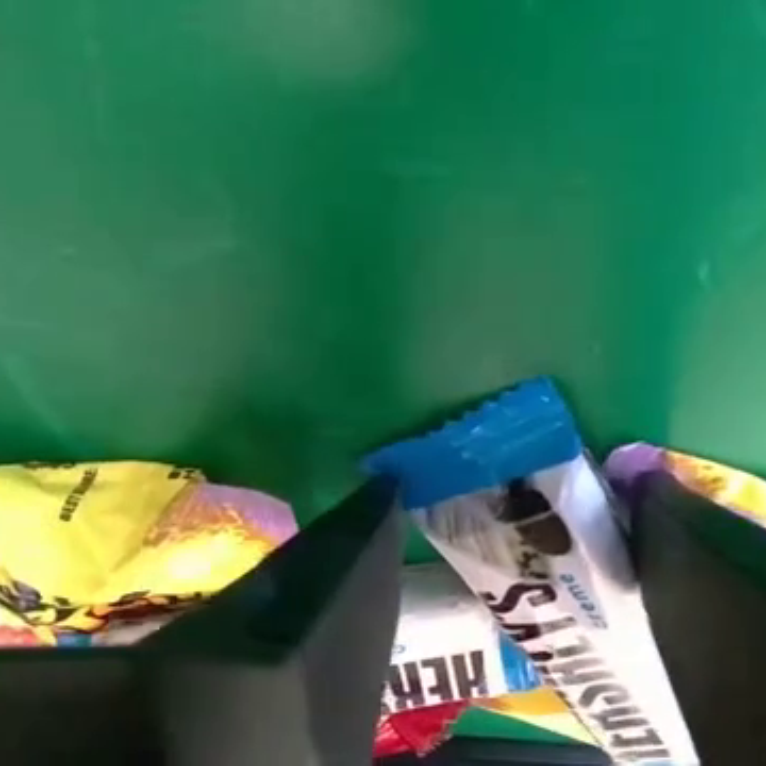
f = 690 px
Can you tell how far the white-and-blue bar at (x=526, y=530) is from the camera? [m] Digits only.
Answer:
0.095
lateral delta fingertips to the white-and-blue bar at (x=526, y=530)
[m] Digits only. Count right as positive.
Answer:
-0.002
